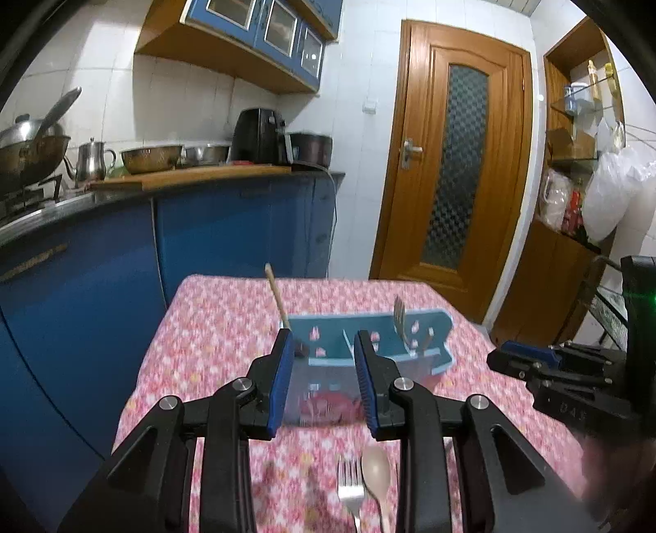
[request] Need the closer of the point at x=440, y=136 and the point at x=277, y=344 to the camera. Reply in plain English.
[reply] Looks like the point at x=277, y=344.
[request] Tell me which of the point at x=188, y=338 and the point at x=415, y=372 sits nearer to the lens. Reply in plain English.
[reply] The point at x=415, y=372 is closer.
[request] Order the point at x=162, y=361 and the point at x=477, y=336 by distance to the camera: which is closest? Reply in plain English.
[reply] Pretty sure it's the point at x=162, y=361.
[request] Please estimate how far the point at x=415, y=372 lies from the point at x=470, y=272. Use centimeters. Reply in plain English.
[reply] ~144.8 centimetres
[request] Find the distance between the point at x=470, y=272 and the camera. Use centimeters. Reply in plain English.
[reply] Roughly 141.6 centimetres.
